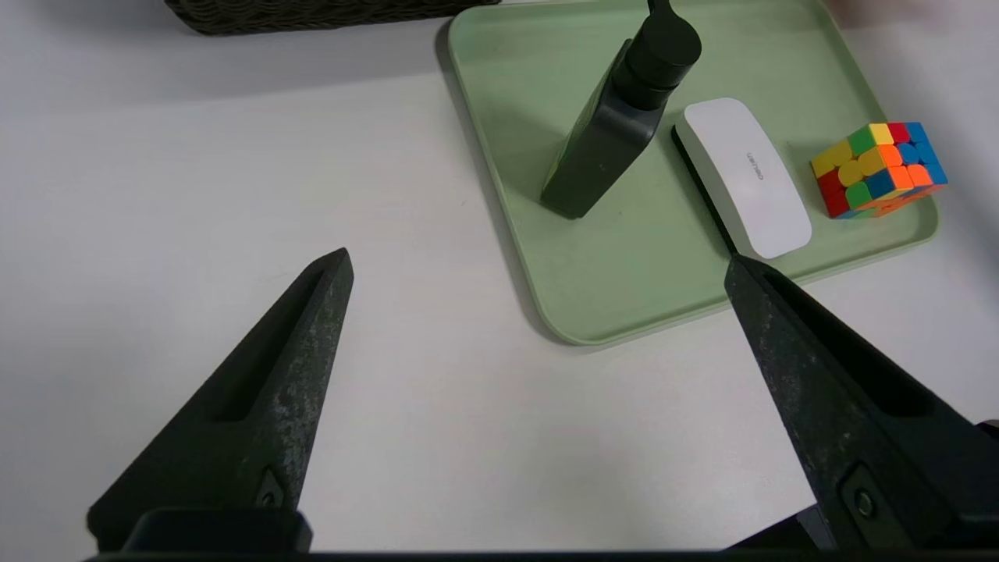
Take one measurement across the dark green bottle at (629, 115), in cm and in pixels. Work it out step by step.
True size ≈ 3.8 cm
Edges: (592, 94), (655, 130)
Apparent size = √((655 - 592)² + (130 - 94)²) = 73 px
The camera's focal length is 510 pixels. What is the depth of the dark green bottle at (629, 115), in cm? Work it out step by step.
Depth = focal length × true size / apparent size = 510 × 3.8 / 73 = 26.5 cm
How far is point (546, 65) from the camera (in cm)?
39.0
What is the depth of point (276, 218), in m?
0.308
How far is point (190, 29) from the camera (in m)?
0.334
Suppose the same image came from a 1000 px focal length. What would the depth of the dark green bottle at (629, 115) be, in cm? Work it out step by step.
Depth = focal length × true size / apparent size = 1000 × 3.8 / 73 = 52.1 cm
